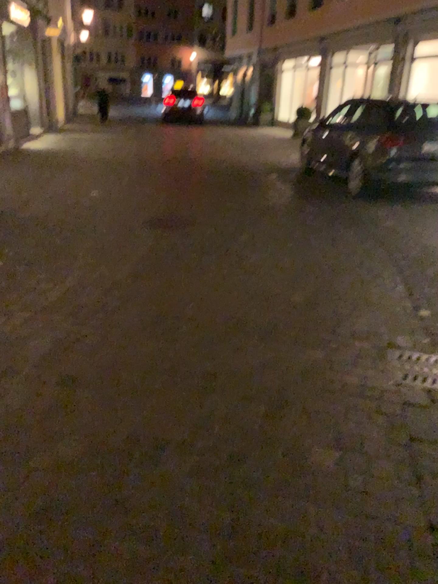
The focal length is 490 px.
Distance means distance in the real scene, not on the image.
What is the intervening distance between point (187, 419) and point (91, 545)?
72 centimetres

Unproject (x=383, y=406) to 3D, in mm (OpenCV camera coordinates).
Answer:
(801, 584, 2369)

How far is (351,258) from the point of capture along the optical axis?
182 inches

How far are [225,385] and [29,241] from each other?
10.00 feet

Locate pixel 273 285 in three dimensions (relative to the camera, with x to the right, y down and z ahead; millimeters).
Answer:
(434, -3, 3805)

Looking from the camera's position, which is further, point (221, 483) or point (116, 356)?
point (116, 356)

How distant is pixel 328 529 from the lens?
1.64 metres

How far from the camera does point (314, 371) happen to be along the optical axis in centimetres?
262

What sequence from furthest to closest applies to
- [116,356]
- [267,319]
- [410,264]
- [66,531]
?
1. [410,264]
2. [267,319]
3. [116,356]
4. [66,531]

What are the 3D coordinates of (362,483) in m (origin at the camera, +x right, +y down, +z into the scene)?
(0.55, 0.75, 1.85)

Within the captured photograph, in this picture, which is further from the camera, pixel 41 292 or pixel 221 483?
pixel 41 292

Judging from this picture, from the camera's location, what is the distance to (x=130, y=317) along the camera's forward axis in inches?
125

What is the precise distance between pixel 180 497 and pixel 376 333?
1.90 meters

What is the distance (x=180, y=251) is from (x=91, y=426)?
103 inches

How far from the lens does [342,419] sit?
87.7 inches

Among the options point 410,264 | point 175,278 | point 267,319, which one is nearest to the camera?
point 267,319

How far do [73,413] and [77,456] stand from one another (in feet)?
1.00

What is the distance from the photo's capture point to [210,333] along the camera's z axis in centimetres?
298

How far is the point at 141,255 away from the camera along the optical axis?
4.38 metres

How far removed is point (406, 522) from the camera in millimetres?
1692

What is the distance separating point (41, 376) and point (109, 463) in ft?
2.54

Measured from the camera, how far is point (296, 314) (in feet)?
10.9
